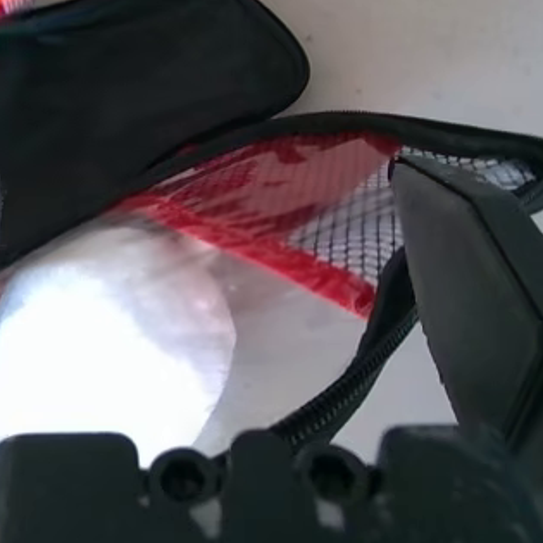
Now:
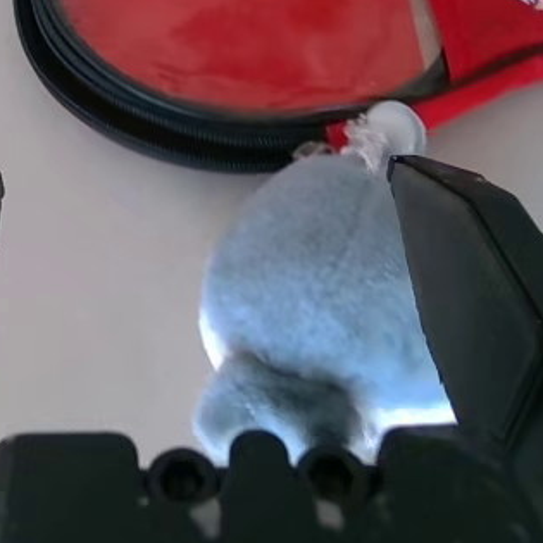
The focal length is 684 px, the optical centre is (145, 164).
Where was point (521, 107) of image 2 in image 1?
hidden
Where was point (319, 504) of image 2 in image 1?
on the gripper
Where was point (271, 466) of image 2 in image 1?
on the gripper
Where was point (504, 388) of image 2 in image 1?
on the gripper
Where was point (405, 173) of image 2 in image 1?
on the gripper
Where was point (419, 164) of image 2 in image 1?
on the gripper
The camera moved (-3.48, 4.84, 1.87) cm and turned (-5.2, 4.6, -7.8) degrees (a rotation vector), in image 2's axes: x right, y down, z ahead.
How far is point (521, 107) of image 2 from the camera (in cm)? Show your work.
Match in image 1: hidden, so can't triangulate
Depth ≈ 26.7 cm
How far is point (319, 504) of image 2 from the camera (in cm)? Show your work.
Match in image 1: it moves with the camera, so can't triangulate
Depth ≈ 5.9 cm
